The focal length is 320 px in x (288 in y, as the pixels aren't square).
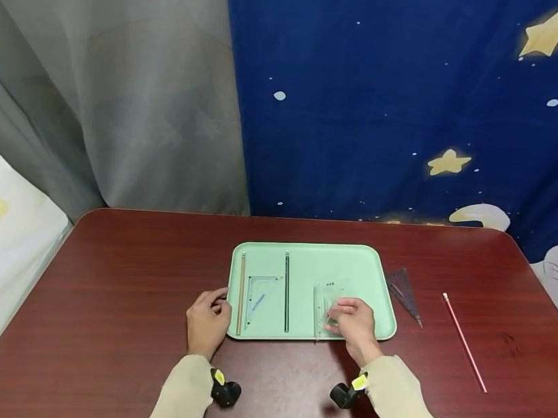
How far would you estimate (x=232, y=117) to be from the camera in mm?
545

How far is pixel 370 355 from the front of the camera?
0.441 meters

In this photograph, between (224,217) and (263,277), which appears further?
(224,217)

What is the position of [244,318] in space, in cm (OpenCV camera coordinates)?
(-5.9, 21.4, 57.1)

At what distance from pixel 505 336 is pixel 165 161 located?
2.369ft

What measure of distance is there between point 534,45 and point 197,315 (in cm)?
65.7

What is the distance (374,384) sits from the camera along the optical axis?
405mm

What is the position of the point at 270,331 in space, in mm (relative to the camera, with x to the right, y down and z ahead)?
(-15, 234, 553)

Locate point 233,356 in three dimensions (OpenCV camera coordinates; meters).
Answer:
(-0.072, 0.265, 0.524)

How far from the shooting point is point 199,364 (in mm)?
454

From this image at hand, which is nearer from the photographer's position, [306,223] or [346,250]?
[346,250]

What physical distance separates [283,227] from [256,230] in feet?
0.203

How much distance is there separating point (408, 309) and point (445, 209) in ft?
0.903

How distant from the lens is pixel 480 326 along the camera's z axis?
0.567m

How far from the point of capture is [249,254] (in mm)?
661

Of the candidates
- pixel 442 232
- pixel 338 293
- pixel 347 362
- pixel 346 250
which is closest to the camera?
pixel 347 362

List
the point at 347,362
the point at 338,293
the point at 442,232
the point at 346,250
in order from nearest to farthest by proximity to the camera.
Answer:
the point at 347,362, the point at 338,293, the point at 346,250, the point at 442,232

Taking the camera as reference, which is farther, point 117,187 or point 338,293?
point 117,187

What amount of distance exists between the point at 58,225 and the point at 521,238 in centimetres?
101.6

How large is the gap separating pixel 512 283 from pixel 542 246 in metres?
0.109

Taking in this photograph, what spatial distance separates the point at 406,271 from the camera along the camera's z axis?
2.127 ft

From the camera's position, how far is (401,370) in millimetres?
413

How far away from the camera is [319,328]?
1.793 feet
